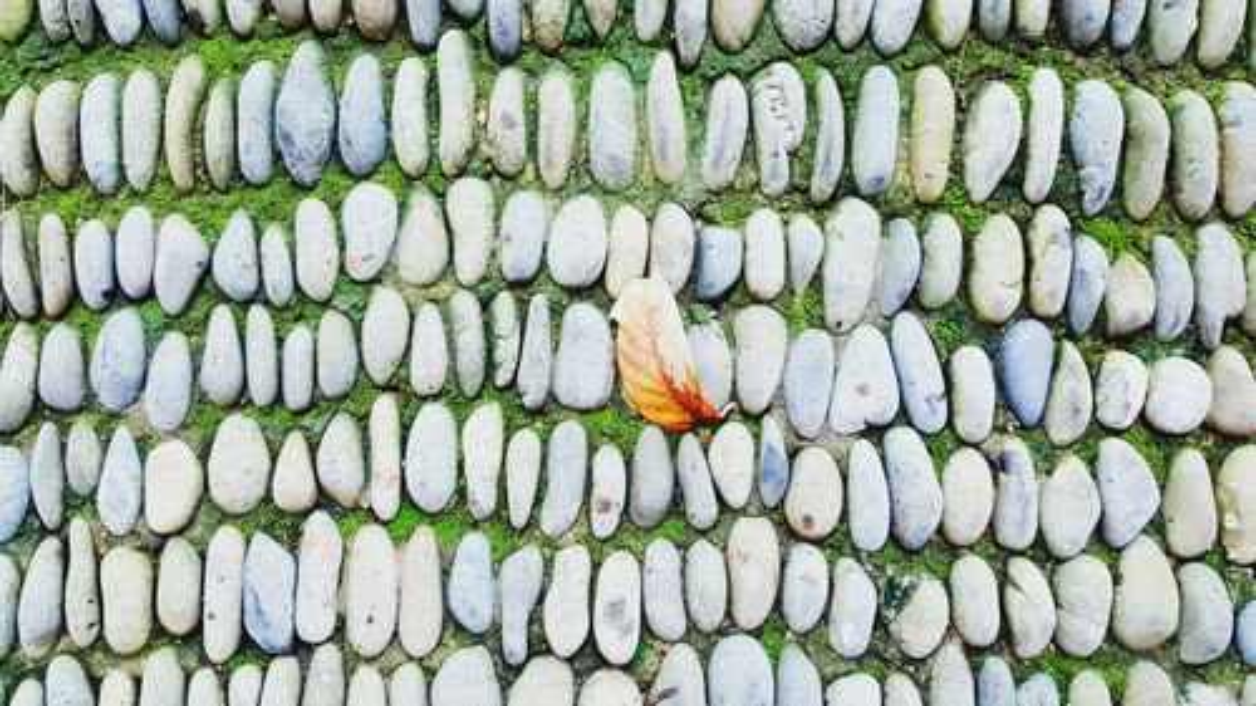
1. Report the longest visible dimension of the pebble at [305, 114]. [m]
0.075 metres
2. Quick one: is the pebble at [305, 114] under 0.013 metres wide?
no
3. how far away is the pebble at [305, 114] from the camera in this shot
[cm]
130.5 centimetres
